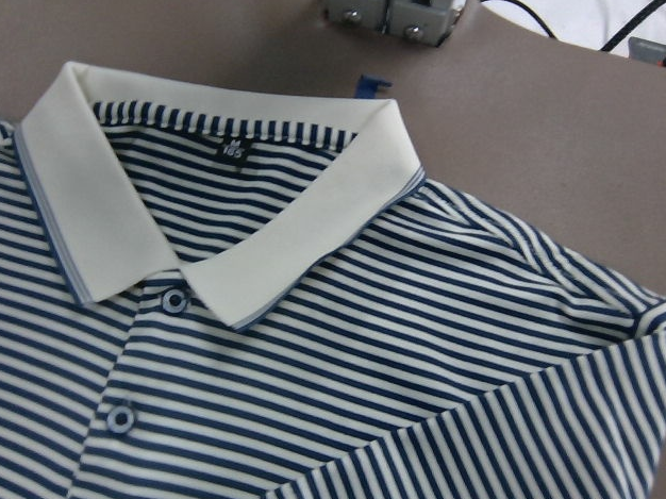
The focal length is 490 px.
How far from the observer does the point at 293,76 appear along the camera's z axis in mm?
256

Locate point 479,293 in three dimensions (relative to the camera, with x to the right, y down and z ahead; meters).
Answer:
(0.065, 0.019, 0.218)

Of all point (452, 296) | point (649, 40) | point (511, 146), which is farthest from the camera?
point (649, 40)

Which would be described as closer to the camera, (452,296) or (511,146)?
(452,296)

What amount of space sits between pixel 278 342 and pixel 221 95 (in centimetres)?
12.6

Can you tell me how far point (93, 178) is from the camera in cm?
22.6

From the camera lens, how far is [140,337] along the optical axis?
207mm

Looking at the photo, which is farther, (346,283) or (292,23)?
(292,23)

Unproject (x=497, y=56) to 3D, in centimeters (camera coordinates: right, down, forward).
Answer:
(8.7, -10.3, 26.1)

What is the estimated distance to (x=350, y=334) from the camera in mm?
212

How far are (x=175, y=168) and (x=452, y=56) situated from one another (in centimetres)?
15.5

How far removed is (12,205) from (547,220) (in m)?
0.251

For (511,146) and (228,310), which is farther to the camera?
(511,146)

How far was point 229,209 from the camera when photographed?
231 mm

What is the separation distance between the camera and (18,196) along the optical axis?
229 mm

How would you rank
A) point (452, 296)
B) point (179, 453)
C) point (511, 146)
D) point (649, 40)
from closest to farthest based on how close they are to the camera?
point (179, 453) → point (452, 296) → point (511, 146) → point (649, 40)

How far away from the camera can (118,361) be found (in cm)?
20.3

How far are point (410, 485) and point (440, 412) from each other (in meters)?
0.031

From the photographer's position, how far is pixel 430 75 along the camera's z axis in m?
0.258

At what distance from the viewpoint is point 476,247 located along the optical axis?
22.1 cm

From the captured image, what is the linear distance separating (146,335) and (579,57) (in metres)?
0.258

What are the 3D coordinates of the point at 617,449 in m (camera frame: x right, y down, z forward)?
(0.113, 0.079, 0.194)

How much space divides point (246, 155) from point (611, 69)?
19.8 cm
